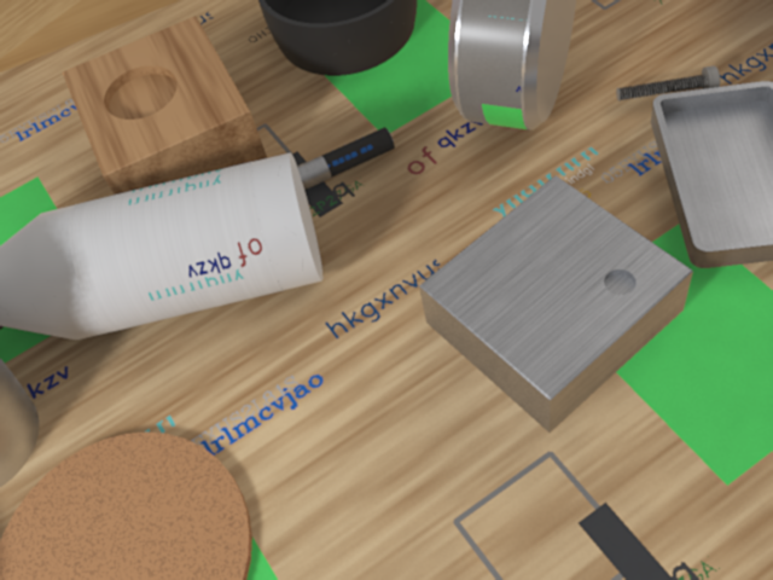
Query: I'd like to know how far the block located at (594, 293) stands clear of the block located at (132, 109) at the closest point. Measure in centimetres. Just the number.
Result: 10.8
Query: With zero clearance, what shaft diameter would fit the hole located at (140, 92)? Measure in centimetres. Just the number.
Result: 3.2
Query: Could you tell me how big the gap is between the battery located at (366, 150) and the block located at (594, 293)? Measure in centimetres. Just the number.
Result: 7.4
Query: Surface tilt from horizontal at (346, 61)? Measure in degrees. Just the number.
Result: 82
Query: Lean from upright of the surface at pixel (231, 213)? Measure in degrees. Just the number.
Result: 67
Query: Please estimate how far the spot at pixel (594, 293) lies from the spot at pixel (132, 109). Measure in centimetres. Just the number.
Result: 21.2
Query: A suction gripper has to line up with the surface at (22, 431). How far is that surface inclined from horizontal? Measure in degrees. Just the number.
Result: 84
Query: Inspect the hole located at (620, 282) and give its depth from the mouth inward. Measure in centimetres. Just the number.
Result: 0.3
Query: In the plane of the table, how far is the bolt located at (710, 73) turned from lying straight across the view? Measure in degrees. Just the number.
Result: 5
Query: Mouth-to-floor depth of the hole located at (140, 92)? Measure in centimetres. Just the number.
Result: 0.5
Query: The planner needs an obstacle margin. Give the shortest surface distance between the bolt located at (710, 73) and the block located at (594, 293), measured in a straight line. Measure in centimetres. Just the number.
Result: 6.5
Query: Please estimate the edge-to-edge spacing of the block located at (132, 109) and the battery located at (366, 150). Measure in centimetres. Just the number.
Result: 1.4
